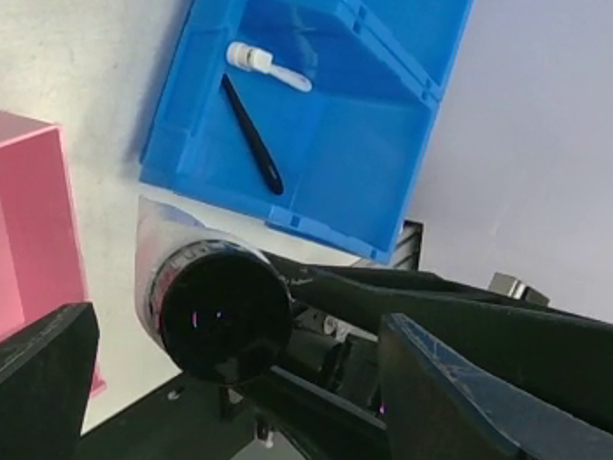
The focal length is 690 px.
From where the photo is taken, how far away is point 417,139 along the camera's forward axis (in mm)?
611

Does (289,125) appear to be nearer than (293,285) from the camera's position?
No

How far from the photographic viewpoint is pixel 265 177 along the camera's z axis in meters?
0.610

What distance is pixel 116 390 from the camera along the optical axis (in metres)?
0.528

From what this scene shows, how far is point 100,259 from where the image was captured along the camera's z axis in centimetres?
48.2

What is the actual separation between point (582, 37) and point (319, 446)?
2.350ft

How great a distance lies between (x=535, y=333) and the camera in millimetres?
150

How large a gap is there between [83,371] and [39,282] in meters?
0.291

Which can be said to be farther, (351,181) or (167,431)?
(351,181)

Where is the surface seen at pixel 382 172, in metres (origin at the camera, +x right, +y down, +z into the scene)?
(0.067, -0.051, 0.620)

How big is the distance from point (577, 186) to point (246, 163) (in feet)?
1.385

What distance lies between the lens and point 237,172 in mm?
581

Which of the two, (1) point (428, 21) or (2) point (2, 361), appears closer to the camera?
(2) point (2, 361)

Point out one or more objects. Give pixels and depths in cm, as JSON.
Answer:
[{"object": "blue bin", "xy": [366, 79], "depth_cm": 57.8}, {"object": "slim black stick", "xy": [253, 135], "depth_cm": 57.3}, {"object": "pink box", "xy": [35, 219], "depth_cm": 38.0}]

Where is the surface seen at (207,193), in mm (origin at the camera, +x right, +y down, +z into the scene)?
(-66, -24, 454)

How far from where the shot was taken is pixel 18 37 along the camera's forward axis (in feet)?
1.269

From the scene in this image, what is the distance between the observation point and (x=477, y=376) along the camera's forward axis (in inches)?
4.08

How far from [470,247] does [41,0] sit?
2.129ft
